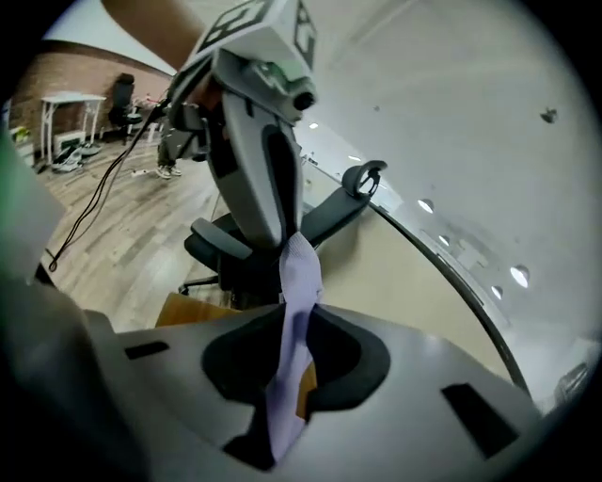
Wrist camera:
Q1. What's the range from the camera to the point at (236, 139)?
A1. 6 centimeters.

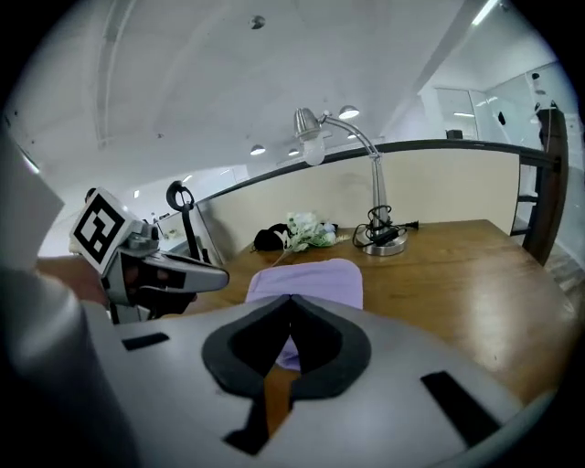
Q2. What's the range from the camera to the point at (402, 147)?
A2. 33 centimeters.

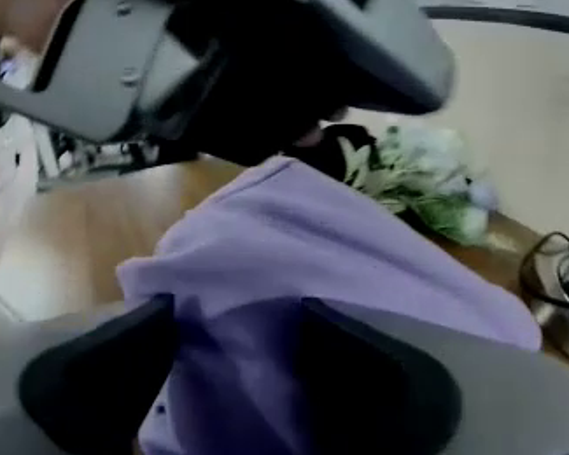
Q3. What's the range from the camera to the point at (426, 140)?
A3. 27 centimeters.

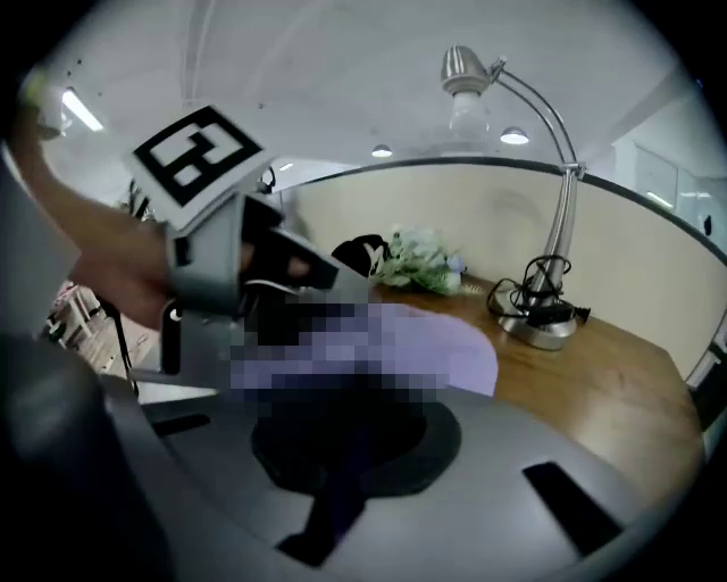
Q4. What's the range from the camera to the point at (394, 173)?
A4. 42 centimeters.

